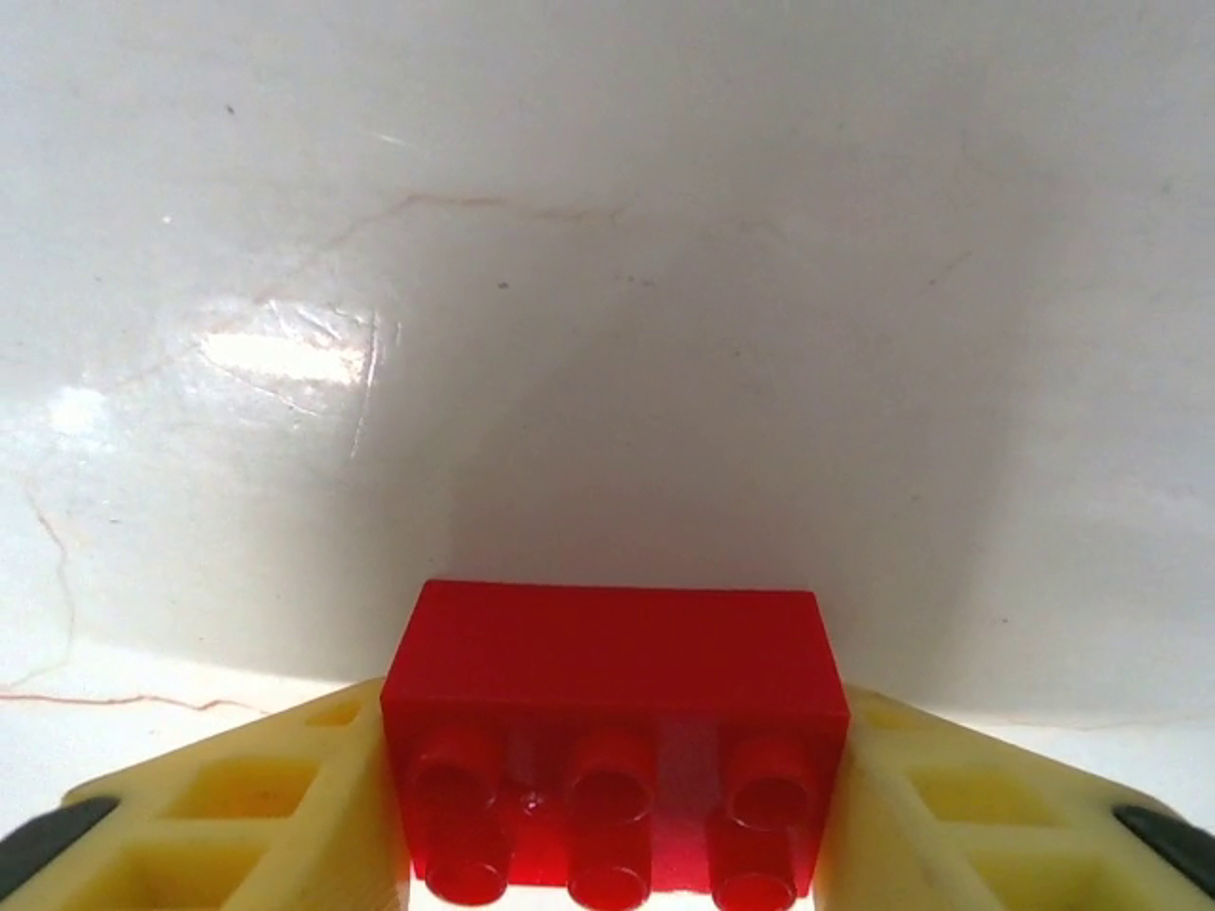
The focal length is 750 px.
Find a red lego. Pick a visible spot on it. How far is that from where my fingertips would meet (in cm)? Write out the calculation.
Where the fingertips would meet: pixel (614, 722), depth ~ 9.4 cm
Red lego: pixel (614, 744), depth ~ 7.5 cm
Ahead = object depth - fingertip depth = 7.5 - 9.4 = -1.9 cm
Right of the fingertips ~ 0.0 cm
Down from the fingertips ~ -0.5 cm
Total distance = sqrt(ahead**2 + right**2 + down**2) = sqrt((-1.9)**2 + 0.0**2 + (-0.5)**2) = 2.0 cm
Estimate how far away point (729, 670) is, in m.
0.079
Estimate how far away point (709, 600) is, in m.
0.089
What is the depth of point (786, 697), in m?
0.076
